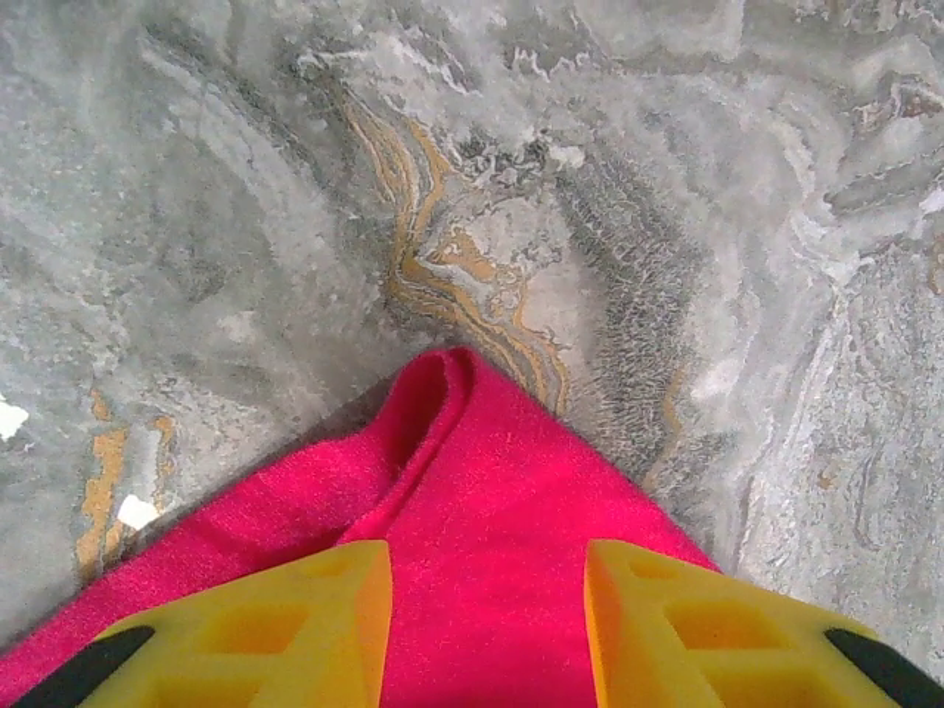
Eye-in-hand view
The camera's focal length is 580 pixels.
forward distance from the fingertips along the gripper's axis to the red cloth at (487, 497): 35 mm
